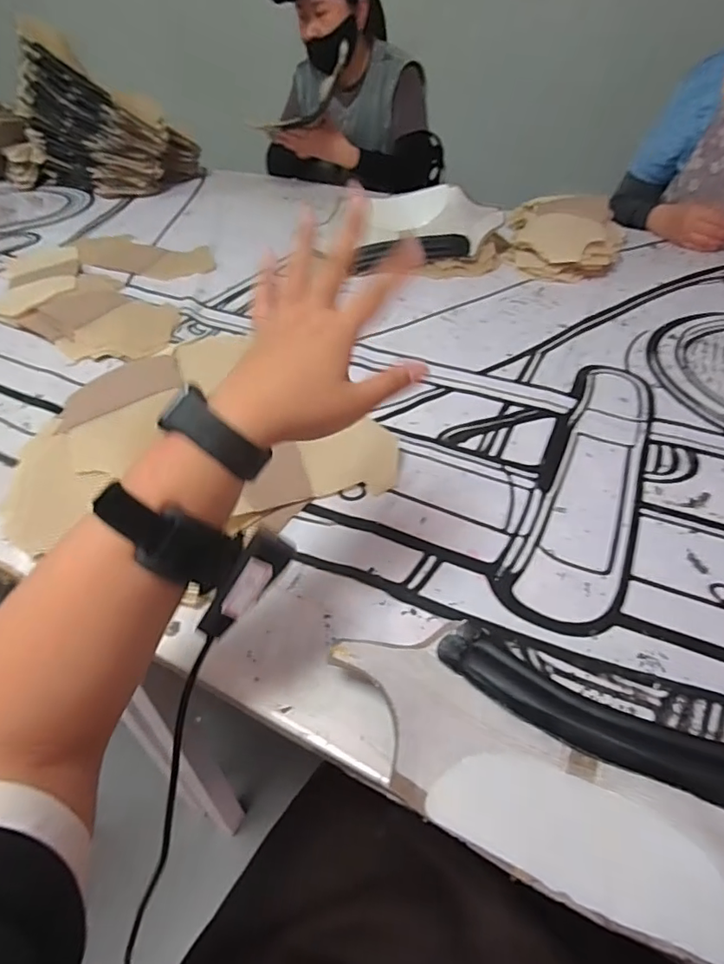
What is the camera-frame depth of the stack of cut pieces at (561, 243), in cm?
101.2
